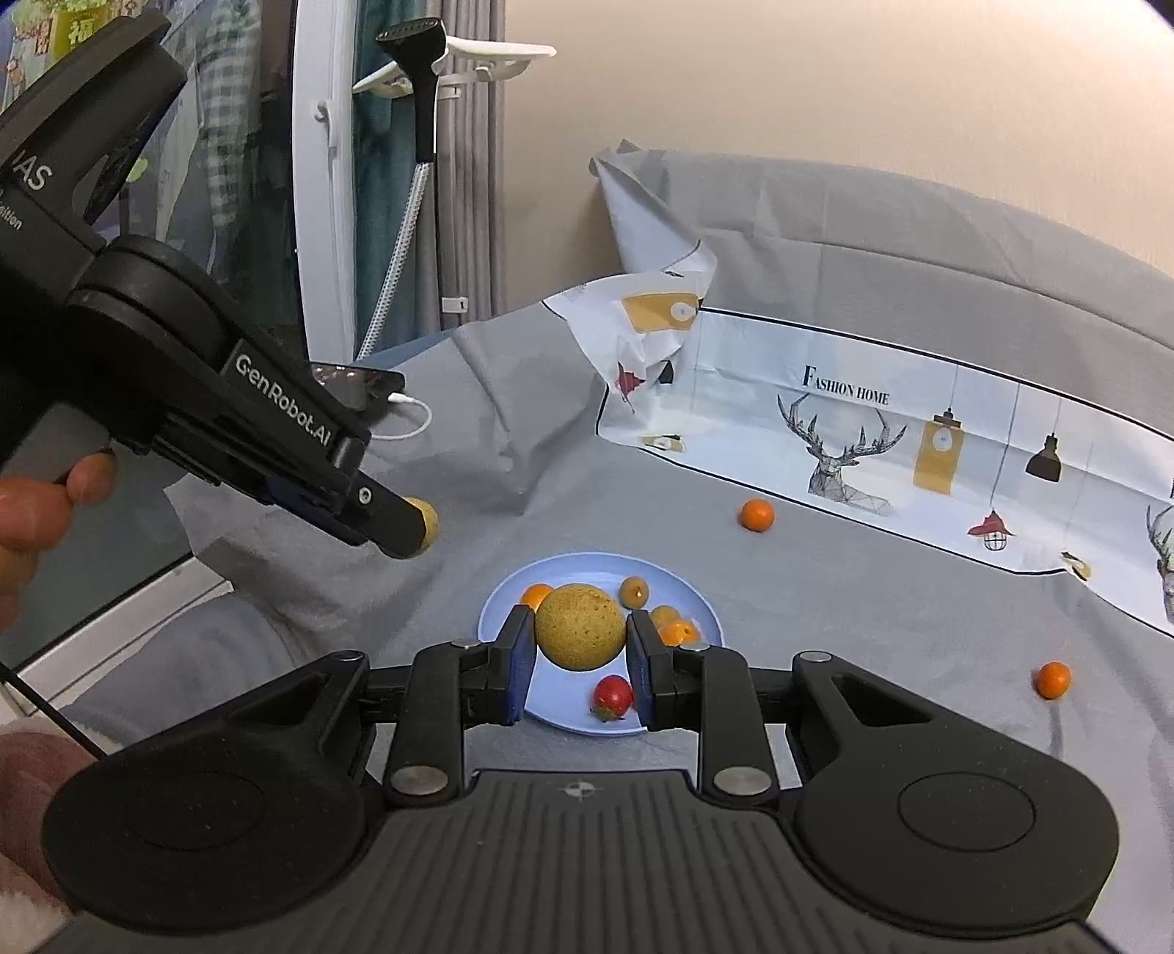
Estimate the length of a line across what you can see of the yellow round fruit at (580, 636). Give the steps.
Actual size ≈ 2.2 cm
Opposite edges: (580, 583), (580, 671)
Apparent size = 671 − 583 = 88 px
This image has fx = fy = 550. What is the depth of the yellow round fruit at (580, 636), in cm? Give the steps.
Distance from the camera = focal length × actual size ÷ apparent size = 550 × 2.2 ÷ 88 = 13.8 cm
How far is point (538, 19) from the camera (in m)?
0.822
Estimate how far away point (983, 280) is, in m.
0.538
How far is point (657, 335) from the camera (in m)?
0.747
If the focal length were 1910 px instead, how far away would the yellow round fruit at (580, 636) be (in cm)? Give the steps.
Distance from the camera = focal length × actual size ÷ apparent size = 1910 × 2.2 ÷ 88 = 47.8 cm
